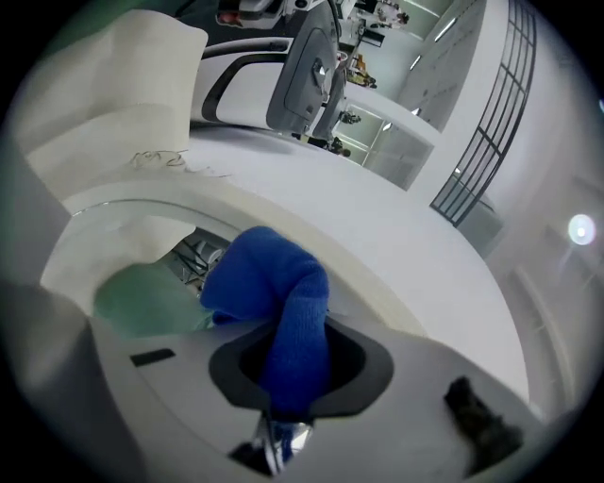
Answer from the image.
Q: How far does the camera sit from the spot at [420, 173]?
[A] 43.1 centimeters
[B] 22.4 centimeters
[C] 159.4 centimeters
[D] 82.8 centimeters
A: C
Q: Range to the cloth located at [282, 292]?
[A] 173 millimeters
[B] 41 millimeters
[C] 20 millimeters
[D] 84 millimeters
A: D
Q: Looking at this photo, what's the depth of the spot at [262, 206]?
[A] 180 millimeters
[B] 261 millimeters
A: A
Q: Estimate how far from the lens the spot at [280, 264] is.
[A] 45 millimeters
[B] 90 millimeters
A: B
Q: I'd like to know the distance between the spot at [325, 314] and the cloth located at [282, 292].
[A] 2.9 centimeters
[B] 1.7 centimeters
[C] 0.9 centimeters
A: A
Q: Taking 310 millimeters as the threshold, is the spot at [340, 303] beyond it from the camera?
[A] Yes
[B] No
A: B
